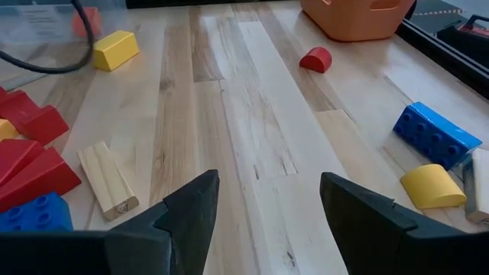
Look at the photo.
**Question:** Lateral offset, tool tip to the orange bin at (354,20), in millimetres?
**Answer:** Right by 149 millimetres

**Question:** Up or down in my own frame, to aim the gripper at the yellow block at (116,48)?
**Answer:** Up

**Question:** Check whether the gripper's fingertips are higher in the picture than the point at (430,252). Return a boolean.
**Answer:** True

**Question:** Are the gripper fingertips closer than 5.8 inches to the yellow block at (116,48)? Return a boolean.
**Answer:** False

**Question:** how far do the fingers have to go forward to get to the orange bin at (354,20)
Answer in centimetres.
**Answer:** 31.8 centimetres

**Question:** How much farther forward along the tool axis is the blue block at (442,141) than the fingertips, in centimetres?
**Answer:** 11.3 centimetres

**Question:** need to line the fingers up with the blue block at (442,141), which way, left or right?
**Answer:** Right

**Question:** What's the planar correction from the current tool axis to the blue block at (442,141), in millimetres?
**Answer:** Right by 165 millimetres / down by 25 millimetres

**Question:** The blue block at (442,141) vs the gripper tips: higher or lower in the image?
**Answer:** Higher

